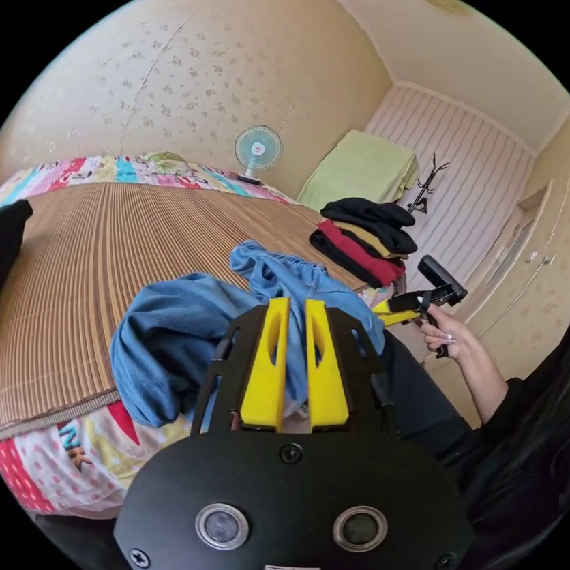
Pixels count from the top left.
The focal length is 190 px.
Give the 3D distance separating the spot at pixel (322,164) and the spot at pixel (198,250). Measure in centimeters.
229 cm.

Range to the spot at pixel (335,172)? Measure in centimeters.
202 cm.

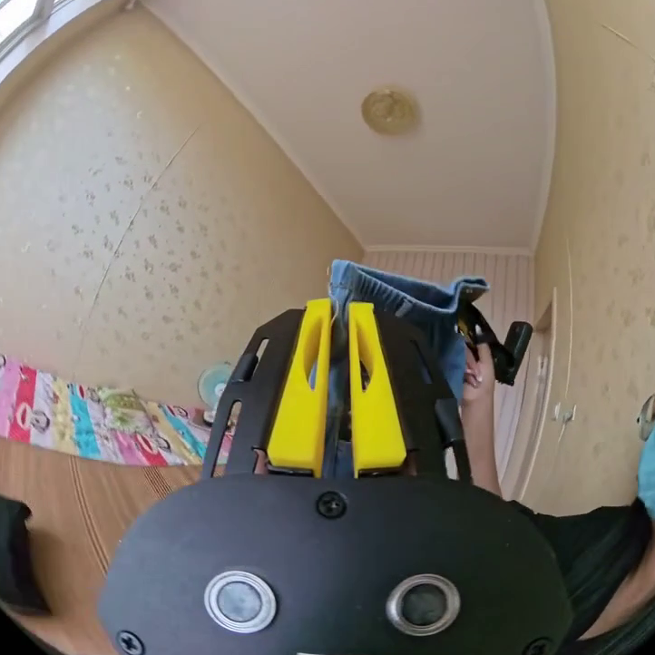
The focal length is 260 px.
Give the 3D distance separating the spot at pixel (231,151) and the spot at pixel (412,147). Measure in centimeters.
149 cm.

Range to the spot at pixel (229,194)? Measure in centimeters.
180 cm.

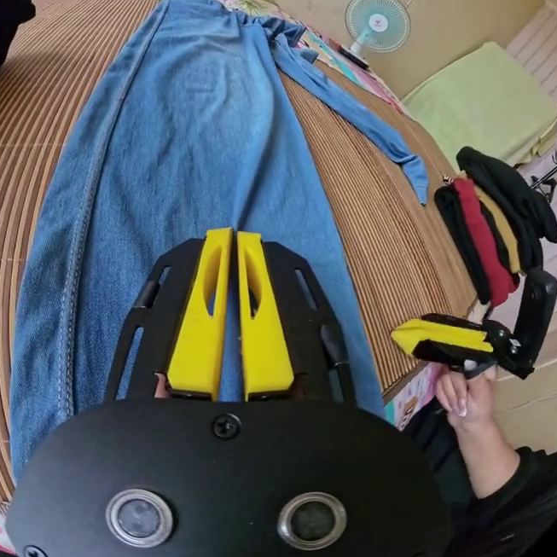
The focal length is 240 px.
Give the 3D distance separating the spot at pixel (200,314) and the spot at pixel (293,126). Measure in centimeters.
31 cm.

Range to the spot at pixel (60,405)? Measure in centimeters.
8 cm.

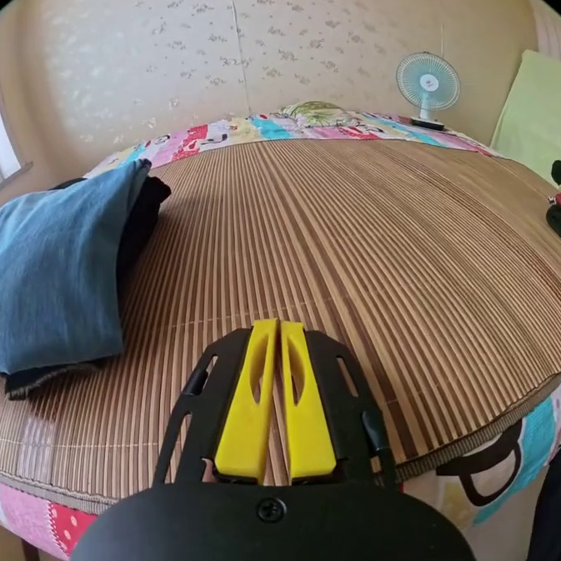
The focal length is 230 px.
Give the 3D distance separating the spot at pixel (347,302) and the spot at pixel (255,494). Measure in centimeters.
18 cm.

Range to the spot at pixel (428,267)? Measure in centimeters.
24 cm.

